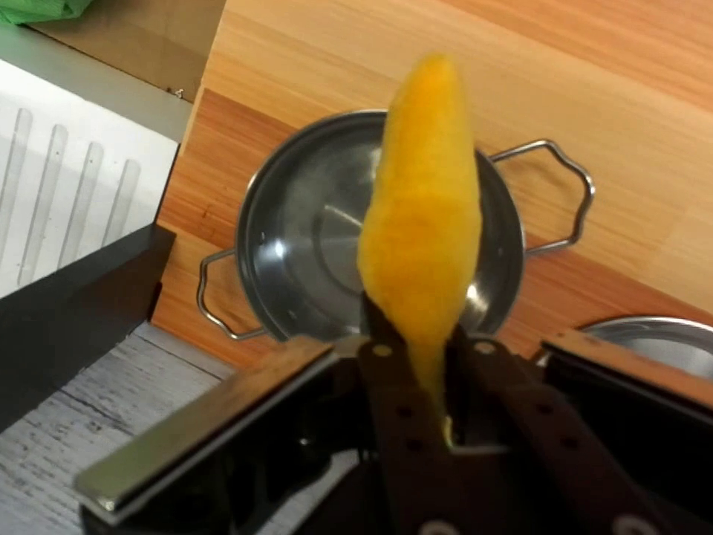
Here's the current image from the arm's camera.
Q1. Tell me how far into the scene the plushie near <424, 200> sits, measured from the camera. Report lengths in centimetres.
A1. 14.4cm

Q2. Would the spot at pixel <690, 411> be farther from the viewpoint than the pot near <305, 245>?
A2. no

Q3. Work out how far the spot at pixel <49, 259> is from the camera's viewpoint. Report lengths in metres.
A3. 0.251m

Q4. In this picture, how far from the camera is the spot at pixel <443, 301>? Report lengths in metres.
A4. 0.144m

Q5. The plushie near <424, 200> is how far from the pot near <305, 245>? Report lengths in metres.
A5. 0.086m

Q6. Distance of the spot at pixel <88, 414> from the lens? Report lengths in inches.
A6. 7.4in

